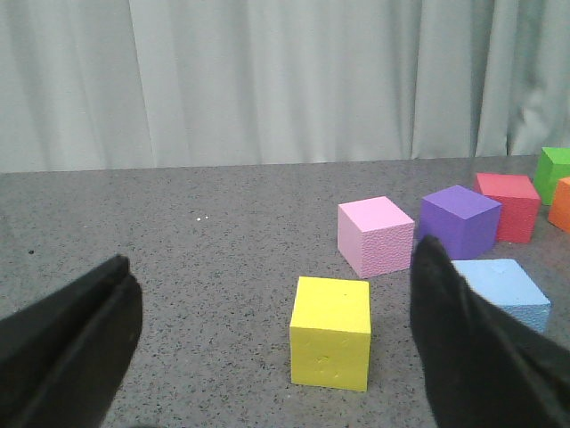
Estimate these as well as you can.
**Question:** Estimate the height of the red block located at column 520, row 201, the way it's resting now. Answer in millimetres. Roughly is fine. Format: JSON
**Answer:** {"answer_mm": 61}

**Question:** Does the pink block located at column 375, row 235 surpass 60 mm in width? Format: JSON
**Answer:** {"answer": true}

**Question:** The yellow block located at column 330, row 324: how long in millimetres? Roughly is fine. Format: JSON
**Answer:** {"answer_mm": 84}

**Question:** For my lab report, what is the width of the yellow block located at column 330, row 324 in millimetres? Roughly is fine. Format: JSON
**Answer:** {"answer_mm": 59}

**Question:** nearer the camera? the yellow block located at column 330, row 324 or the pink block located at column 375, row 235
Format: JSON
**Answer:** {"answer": "yellow block"}

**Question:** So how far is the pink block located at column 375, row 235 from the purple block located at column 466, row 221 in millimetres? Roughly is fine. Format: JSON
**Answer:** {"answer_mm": 99}

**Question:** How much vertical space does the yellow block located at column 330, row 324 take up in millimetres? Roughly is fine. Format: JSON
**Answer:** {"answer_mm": 62}

